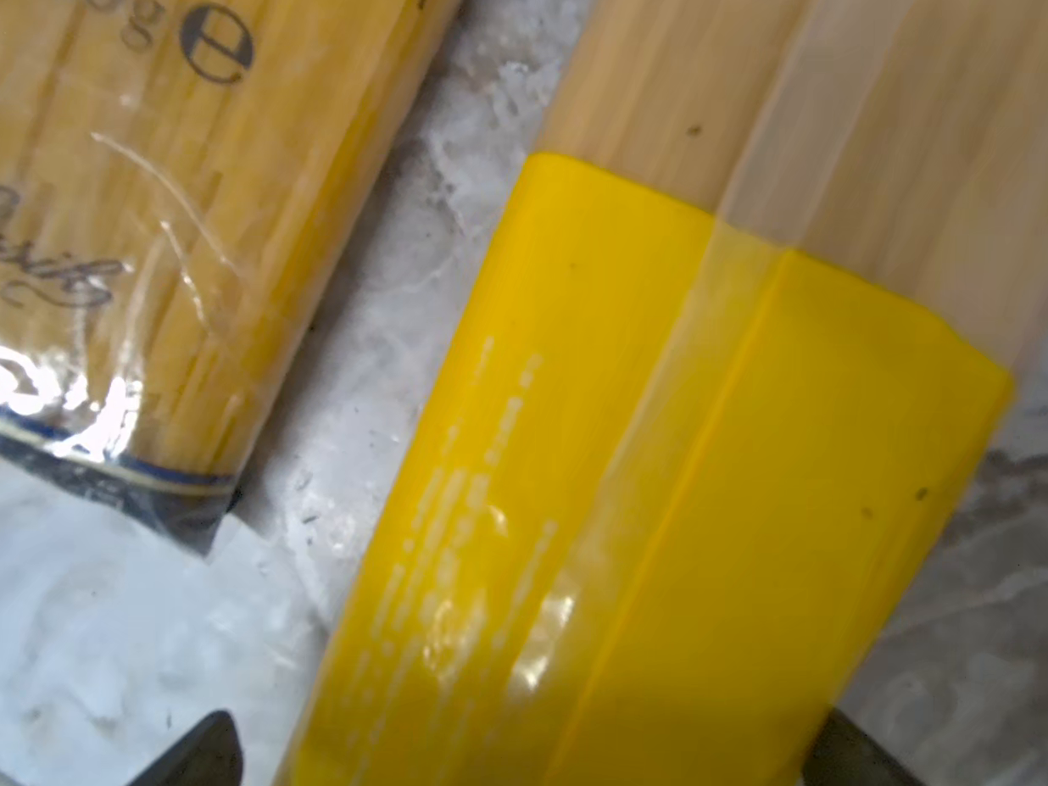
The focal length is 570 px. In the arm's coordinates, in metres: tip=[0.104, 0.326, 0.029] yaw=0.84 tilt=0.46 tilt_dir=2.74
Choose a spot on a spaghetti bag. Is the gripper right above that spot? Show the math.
Spaghetti bag: at (103, 103)
Where the gripper would land: (514, 741)
Offset right in the picture ≈ -0.055 m
Offset up in the picture ≈ 0.092 m
Picture right, in the arm's axes = (cos(yaw), sin(yaw)) = (cos(0.84), sin(0.84)) = (0.667, 0.745)
Picture up, in the arm's axes = (-sin(yaw), cos(yaw)) = (-0.745, 0.667)
Move = offset right * picture right + offset up * picture up = -0.055 * (0.667, 0.745) + 0.092 * (-0.745, 0.667) = (-0.105, 0.020) m
New position = tip + move = (0.104, 0.326) + (-0.105, 0.020) = (-0.001, 0.346) m
Length of the move = sqrt((-0.105)^2 + 0.020^2) = 0.107 m
Lined up (within 0.02 m)? 0.107 >= 0.02, so no
